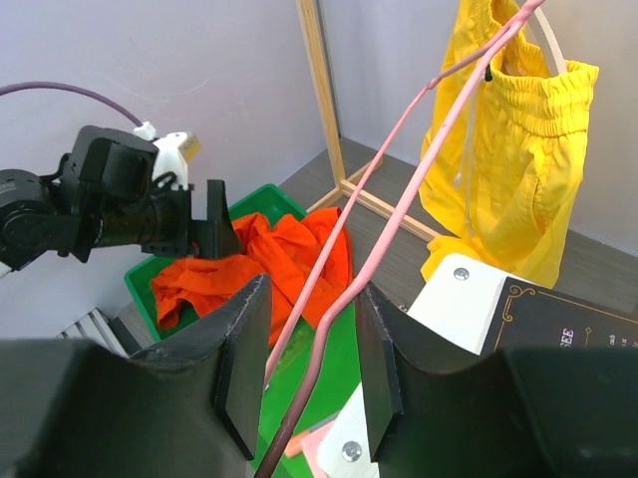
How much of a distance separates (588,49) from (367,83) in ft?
1.48

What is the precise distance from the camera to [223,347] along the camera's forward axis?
0.08 meters

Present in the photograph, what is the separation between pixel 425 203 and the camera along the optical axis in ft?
2.77

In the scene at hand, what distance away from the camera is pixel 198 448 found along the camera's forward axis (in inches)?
2.65

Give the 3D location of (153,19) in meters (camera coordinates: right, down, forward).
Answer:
(-0.279, -0.366, 0.643)

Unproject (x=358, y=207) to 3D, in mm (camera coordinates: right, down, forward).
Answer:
(85, -70, 876)

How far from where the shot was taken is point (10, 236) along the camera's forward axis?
1.060ft

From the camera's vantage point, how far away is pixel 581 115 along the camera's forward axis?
306mm

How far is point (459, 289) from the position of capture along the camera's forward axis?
0.31 metres

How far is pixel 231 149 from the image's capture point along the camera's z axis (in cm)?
87.1

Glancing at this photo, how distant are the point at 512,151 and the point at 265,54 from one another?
1.950 ft

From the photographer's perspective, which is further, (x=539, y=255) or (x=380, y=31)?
(x=380, y=31)

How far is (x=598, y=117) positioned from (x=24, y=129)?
0.88 metres

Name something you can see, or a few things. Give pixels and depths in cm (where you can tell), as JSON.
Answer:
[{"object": "yellow shorts", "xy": [508, 149], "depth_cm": 42.3}, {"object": "bare pink hanger", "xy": [315, 355]}]

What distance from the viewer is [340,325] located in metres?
0.69

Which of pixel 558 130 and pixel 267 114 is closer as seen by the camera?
pixel 558 130

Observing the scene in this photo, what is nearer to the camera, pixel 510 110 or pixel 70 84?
pixel 510 110

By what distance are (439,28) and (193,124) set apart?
49.5cm
